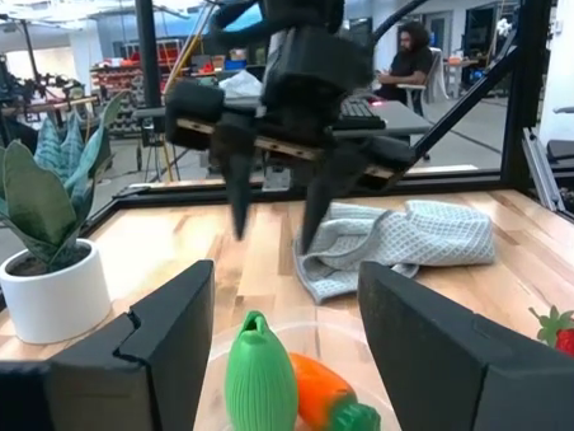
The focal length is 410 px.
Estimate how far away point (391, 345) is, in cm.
8.6
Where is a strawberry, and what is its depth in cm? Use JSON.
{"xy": [567, 335], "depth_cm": 33.2}
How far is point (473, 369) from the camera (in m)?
0.060
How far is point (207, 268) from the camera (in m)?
0.099
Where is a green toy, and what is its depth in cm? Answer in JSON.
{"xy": [262, 385], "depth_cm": 24.0}
